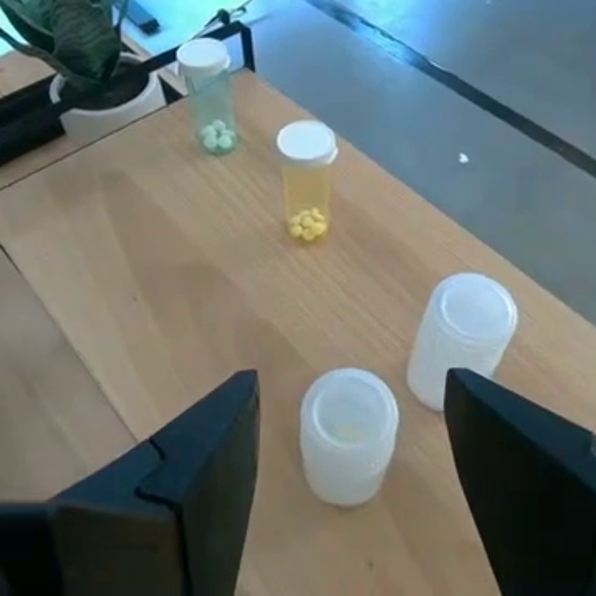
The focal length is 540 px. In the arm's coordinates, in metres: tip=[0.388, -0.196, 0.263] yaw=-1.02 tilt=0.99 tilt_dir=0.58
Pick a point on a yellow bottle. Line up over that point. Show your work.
Yellow bottle: pixel (305, 138)
Going straight down, the gripper lands at: (350, 533)
Gap right in the picture ≈ -0.016 m
Gap up in the picture ≈ 0.152 m
Picture right, in the arm's axes = (cos(yaw), sin(yaw)) = (cos(-1.02), sin(-1.02)) = (0.523, -0.852)
Picture up, in the arm's axes = (-sin(yaw), cos(yaw)) = (0.852, 0.523)
Move = gap right × picture right + gap up × picture up = -0.016 × (0.523, -0.852) + 0.152 × (0.852, 0.523) = (0.121, 0.093) m
Goal = tip + move = (0.388, -0.196) + (0.121, 0.093) = (0.509, -0.103) m
Distance to move = √(0.121² + 0.093²) = 0.153 m
Lined up to begin with (within 0.02 m)? 0.153 ≥ 0.02, so no
